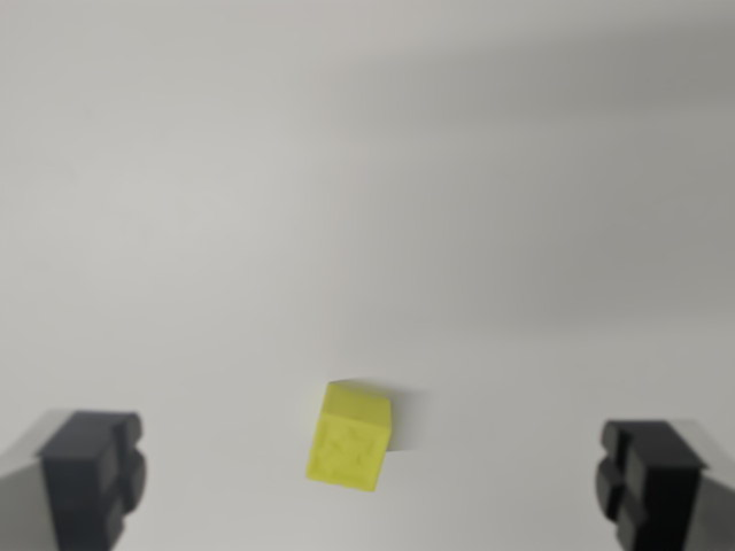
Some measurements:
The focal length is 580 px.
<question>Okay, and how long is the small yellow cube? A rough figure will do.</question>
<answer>81mm.</answer>
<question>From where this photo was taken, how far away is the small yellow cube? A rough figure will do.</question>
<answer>430mm.</answer>
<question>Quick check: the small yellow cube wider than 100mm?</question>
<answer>No.</answer>
